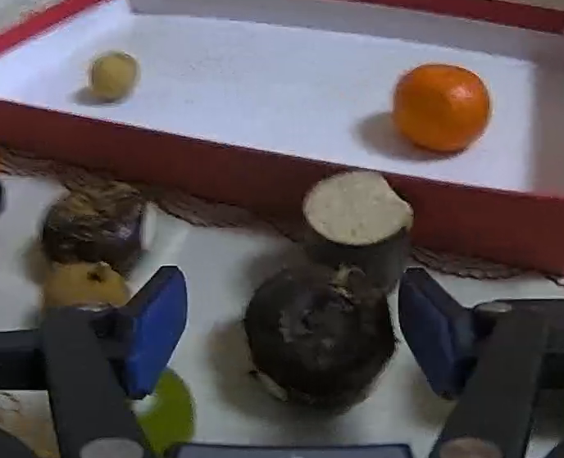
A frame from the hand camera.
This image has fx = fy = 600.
I'd like the distance from the camera to the point at (115, 57). (in mm)
Answer: Roughly 309 millimetres from the viewpoint.
What's the z-distance of the point at (464, 446) from the camera? (in mm)
Answer: Somewhere near 63 millimetres.
What is the distance between the point at (464, 446) and the point at (115, 57), measured point to point? (in mm)
Answer: Around 292 millimetres.
How far is the point at (557, 139) from where the picture was taken? (in mm)
Answer: Its depth is about 263 millimetres.
Depth of the point at (335, 274) from the viewer? (in mm)
Answer: Maybe 166 millimetres.
